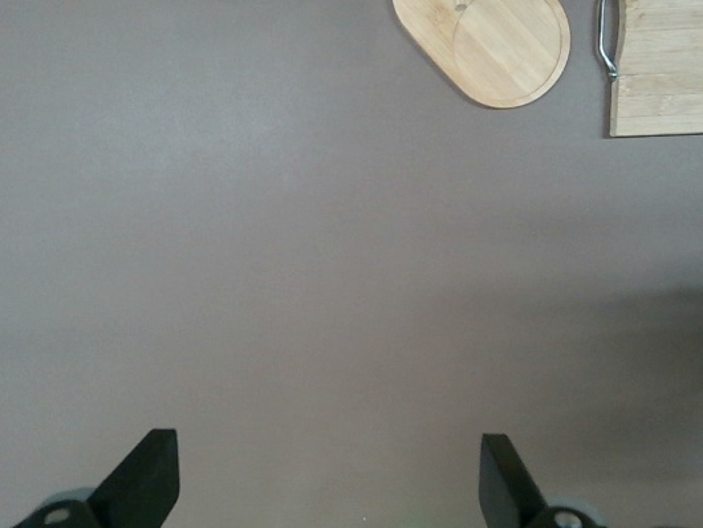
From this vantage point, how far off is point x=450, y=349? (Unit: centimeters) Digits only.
63.8
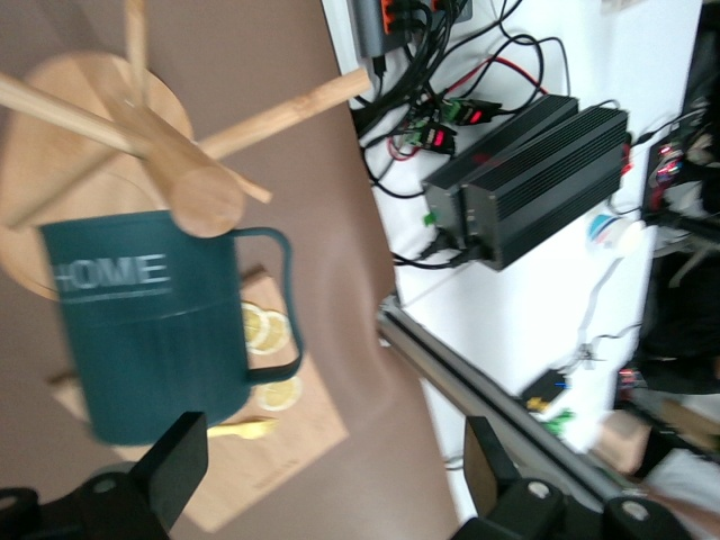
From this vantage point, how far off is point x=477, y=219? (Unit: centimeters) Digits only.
53.7
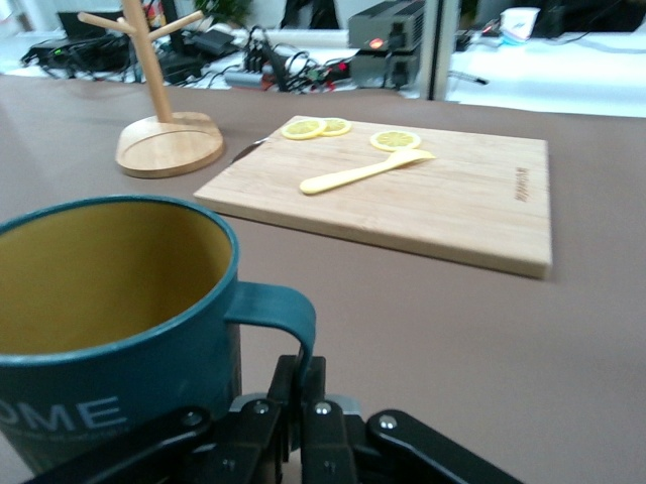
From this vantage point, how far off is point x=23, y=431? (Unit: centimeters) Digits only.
9.6
